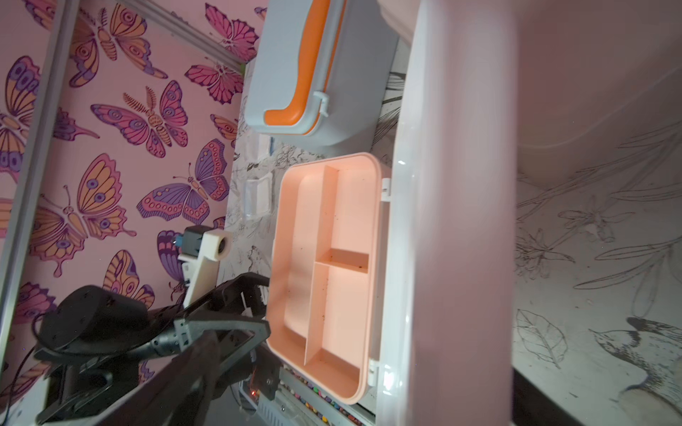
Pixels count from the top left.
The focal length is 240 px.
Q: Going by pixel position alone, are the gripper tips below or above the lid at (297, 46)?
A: In the picture, the gripper tips are below the lid at (297, 46).
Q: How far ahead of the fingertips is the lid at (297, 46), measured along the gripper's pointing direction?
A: Close to 290 mm.
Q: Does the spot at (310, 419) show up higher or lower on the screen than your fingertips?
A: The spot at (310, 419) is lower in the image.
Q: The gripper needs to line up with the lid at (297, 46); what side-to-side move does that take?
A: Just about 50 mm to the left.
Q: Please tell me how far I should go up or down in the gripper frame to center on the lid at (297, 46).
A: That's 123 mm up, gripper frame.
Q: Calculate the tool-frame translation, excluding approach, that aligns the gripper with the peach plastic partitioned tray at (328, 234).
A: The alignment correction needed for the peach plastic partitioned tray at (328, 234) in the tool frame is 10 mm to the left and 61 mm down.
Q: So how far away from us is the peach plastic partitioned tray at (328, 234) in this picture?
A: The peach plastic partitioned tray at (328, 234) sits about 279 mm away.
